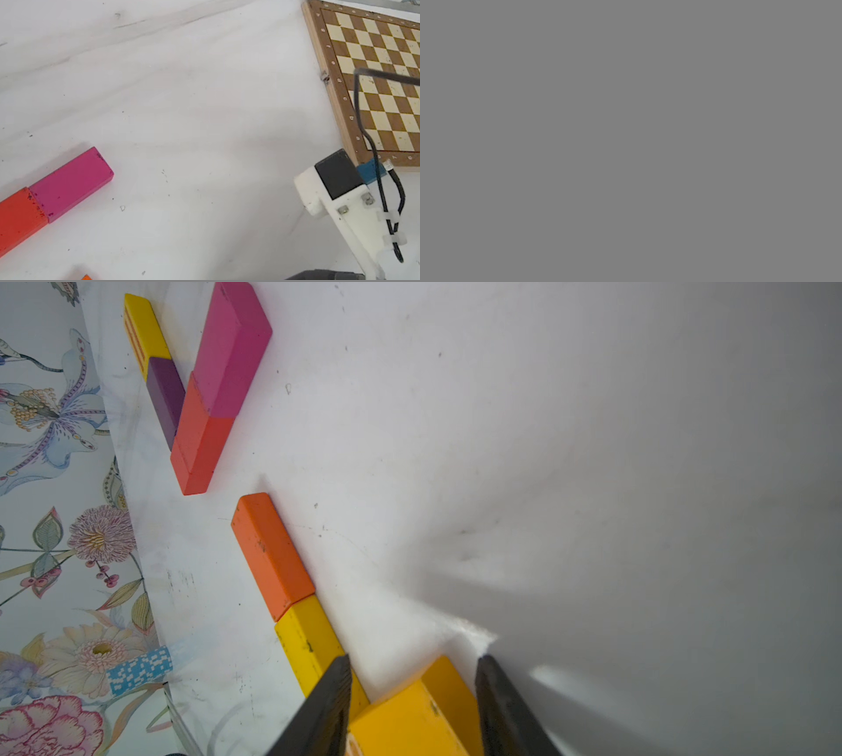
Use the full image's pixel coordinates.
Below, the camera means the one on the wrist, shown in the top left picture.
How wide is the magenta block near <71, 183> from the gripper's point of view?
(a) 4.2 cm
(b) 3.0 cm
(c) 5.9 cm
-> b
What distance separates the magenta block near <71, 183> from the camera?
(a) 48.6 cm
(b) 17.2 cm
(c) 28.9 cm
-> c
